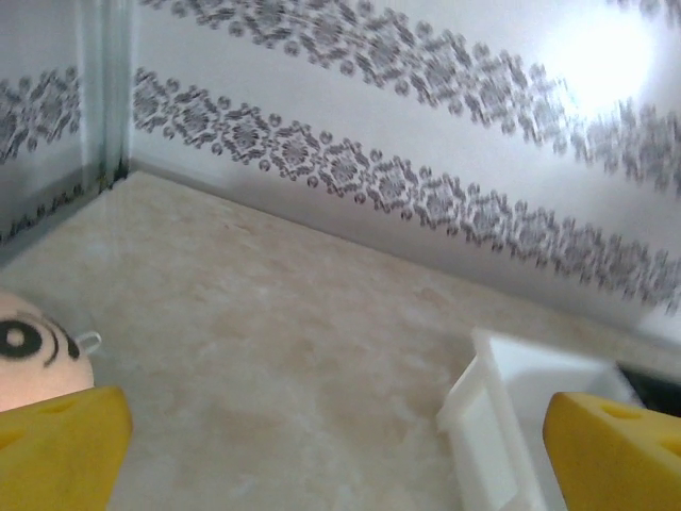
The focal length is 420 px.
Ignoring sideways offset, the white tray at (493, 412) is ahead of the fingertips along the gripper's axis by 0.128 metres.
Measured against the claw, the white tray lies right.
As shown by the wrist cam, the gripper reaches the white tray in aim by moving down.
